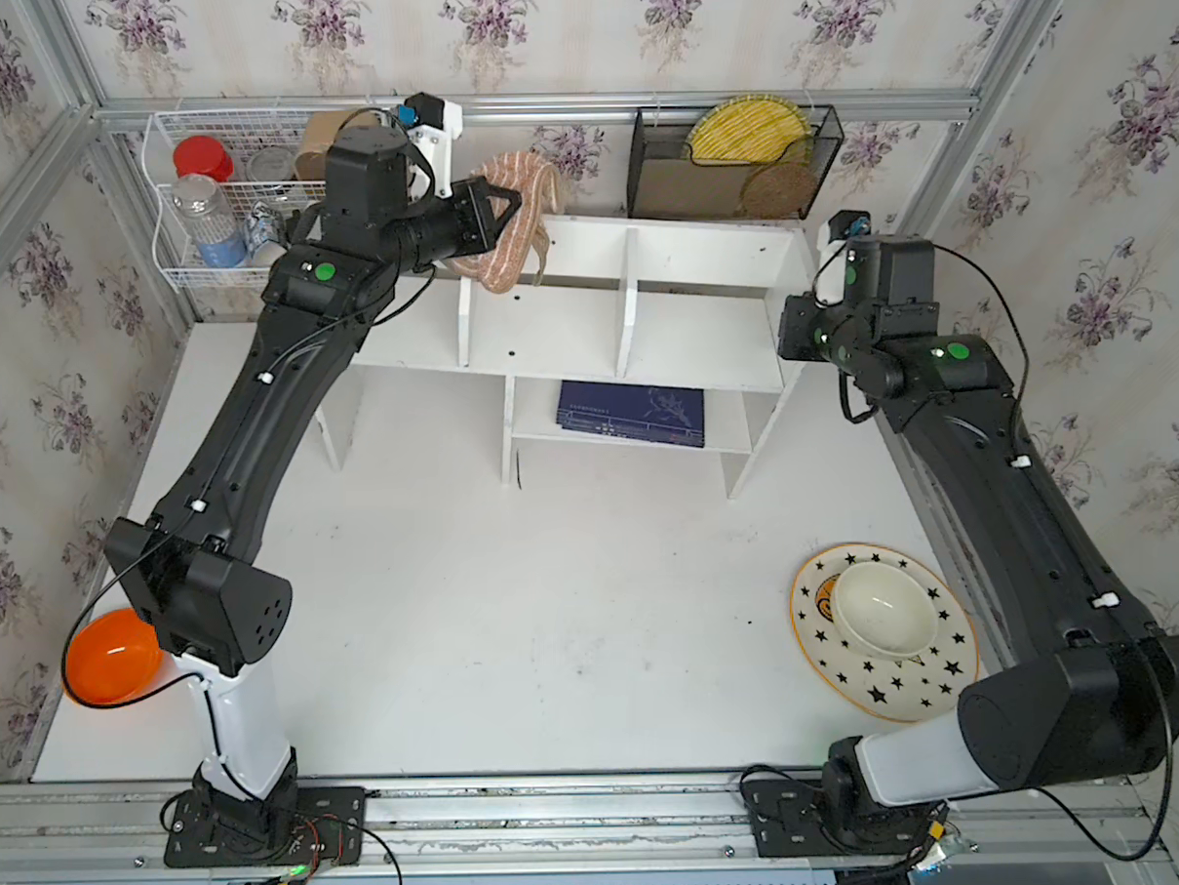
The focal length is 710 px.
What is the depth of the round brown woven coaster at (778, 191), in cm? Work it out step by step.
Real size ≈ 10.6 cm
Edge pixels: (740, 191), (817, 191)
Size in the image = 817 − 740 = 77 px
Depth = focal length × real size ÷ size in the image = 710 × 10.6 ÷ 77 = 97.7 cm
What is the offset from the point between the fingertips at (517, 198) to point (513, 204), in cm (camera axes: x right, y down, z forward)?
-0.4, 0.9, -1.3
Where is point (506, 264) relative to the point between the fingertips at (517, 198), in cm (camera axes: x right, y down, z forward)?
-1.1, 7.0, -1.7
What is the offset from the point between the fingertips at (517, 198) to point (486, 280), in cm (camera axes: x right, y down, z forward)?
-3.2, 8.3, -0.1
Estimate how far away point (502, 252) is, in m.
0.705
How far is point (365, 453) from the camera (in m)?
1.055
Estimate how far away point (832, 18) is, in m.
0.913
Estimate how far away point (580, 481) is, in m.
1.021
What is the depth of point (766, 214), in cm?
103.0
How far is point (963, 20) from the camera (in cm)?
91.0
